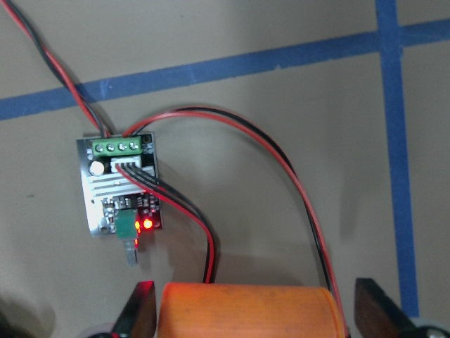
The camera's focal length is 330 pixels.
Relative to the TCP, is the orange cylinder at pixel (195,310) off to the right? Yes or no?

no

